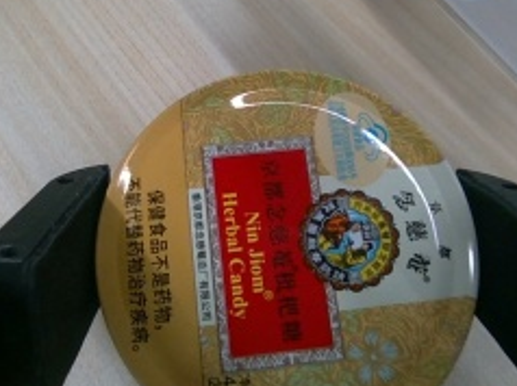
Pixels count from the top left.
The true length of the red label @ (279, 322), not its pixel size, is 1.3 inches.
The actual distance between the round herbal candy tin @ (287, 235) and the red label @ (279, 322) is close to 0.5 inches.
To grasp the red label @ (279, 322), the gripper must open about 0.5 inches.
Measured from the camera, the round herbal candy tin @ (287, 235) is 3.1 inches away.
